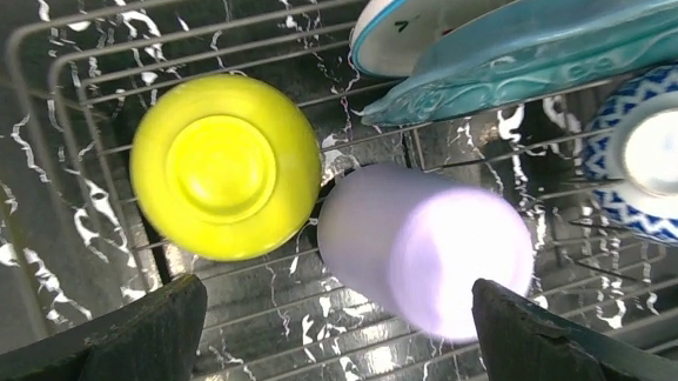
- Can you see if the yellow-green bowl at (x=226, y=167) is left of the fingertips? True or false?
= True.
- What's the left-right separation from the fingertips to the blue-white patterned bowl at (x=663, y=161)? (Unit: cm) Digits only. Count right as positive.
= 17.2
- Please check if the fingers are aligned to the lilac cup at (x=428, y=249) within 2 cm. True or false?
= False.
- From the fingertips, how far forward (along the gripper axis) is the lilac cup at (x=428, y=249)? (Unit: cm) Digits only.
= 2.4
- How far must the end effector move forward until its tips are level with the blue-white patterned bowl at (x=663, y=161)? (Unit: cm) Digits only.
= 10.7
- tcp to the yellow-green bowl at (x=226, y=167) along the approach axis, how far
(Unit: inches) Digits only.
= 3.4
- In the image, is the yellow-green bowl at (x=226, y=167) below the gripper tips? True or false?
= False.
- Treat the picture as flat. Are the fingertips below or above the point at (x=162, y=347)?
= Above.
